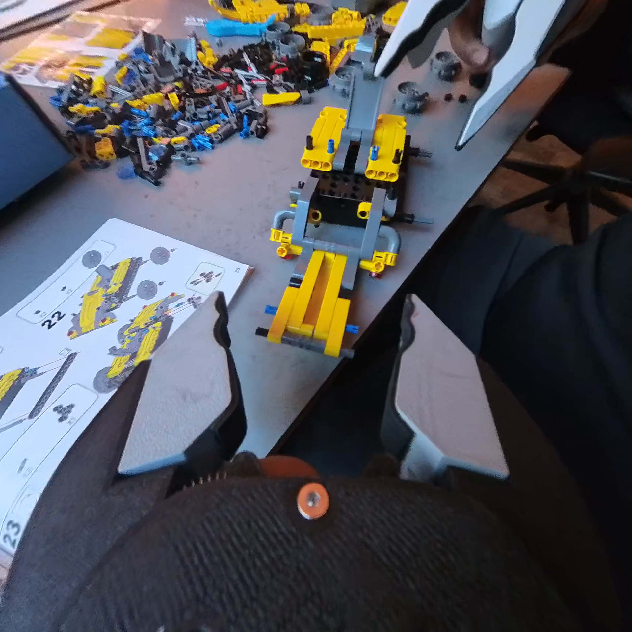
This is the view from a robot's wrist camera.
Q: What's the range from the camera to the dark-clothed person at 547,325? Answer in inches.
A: 8.0
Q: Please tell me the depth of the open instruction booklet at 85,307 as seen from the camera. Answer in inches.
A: 6.9
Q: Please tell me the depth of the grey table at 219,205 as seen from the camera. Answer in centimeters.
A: 22.0
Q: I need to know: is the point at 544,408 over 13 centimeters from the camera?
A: Yes.
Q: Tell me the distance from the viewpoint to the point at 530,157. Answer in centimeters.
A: 124.2
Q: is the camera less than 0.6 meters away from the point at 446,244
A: Yes.
